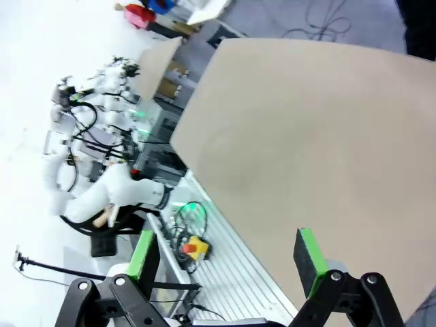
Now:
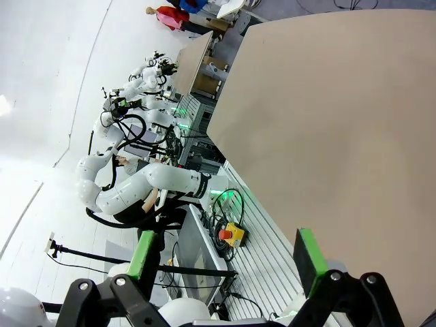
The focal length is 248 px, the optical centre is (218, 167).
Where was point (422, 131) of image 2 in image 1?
[396, 170]
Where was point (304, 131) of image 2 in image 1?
[278, 155]
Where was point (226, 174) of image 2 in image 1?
[188, 185]
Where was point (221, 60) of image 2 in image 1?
[182, 65]
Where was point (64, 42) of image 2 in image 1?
[29, 32]
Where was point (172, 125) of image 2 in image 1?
[130, 129]
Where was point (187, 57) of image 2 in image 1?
[151, 60]
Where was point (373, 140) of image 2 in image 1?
[348, 173]
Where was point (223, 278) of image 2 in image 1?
[186, 291]
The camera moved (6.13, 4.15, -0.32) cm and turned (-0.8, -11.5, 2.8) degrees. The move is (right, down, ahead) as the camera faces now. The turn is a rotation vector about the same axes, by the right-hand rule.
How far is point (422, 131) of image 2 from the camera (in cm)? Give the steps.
In image 1: (396, 170)
Lens distortion: too large to triangulate
Depth by eye ~ 30.7 cm
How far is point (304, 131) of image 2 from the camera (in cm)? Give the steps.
In image 1: (278, 155)
Lens distortion: too large to triangulate
Depth by eye ~ 59.0 cm
